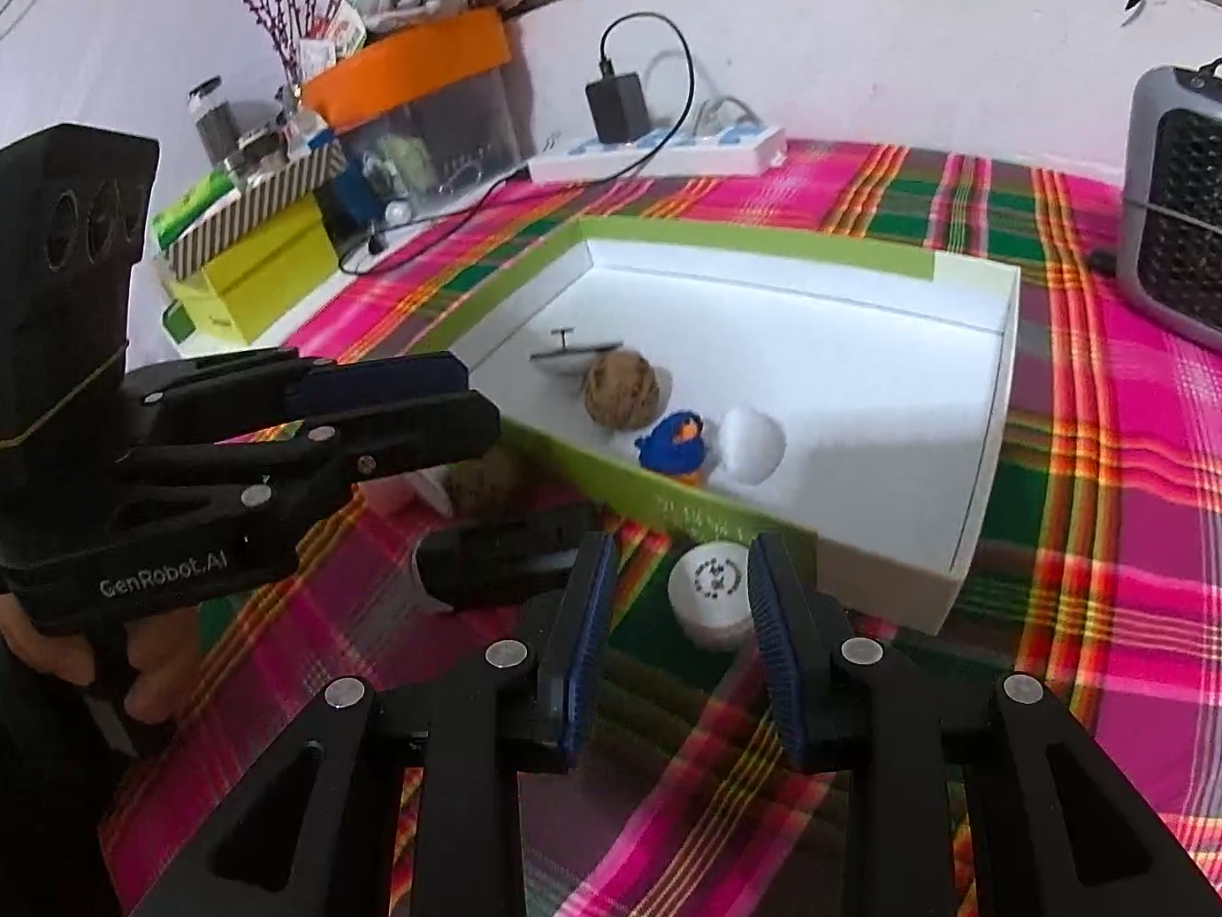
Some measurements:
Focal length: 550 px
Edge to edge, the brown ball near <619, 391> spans three centimetres.
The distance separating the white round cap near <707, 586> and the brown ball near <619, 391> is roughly nine centimetres.
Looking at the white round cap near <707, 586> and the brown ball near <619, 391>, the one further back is the brown ball.
